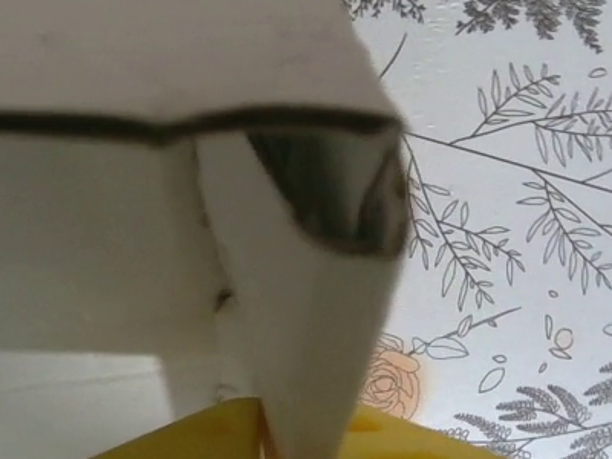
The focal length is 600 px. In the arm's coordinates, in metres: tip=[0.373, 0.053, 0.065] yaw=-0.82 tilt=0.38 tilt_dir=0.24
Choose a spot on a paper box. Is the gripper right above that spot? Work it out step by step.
Paper box: pixel (83, 205)
Spot straight below the gripper: (284, 426)
Gap right in the image ≈ -0.033 m
Gap up in the image ≈ 0.032 m
Image right, in the arm's axes = (cos(yaw), sin(yaw)) = (cos(-0.82), sin(-0.82)) = (0.682, -0.731)
Image up, in the arm's axes = (-sin(yaw), cos(yaw)) = (0.731, 0.682)
Move = gap right × image right + gap up × image up = -0.033 × (0.682, -0.731) + 0.032 × (0.731, 0.682) = (0.001, 0.046) m
Target = tip + move = (0.373, 0.053) + (0.001, 0.046) = (0.374, 0.099) m
Distance to move = √(0.001² + 0.046²) = 0.046 m
Lined up (within 0.02 m)? 0.046 ≥ 0.02, so no
